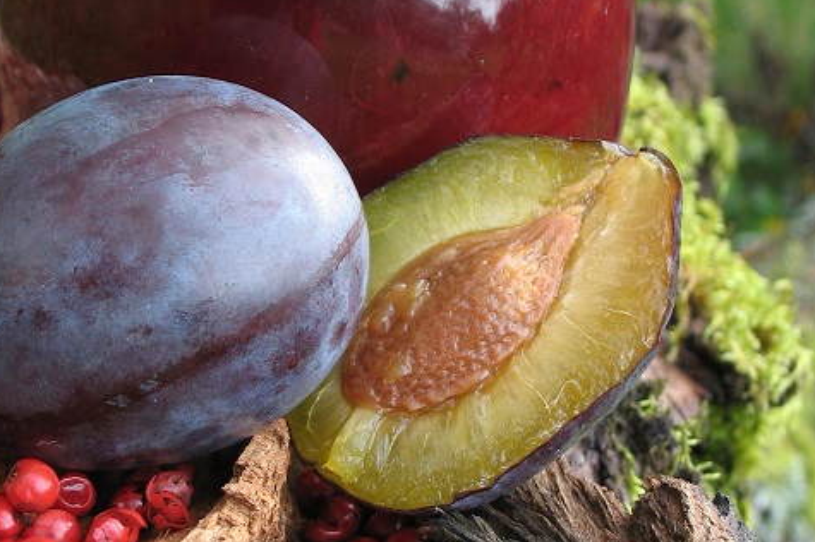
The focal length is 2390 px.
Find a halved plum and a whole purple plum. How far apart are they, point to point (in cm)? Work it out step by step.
Halved plum: pixel (495, 318), depth ≈ 27.2 cm
Whole purple plum: pixel (129, 277), depth ≈ 25.0 cm
Difference across the image ≈ 4.0 cm
Depth difference = 27.2 - 25.0 = 2.2 cm
Total distance = √(difference across the image² + depth difference²) = √(4.0² + 2.2²) = 4.6 cm
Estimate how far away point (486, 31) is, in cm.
27.9
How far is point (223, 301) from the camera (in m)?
0.25
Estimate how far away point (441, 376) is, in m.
0.27
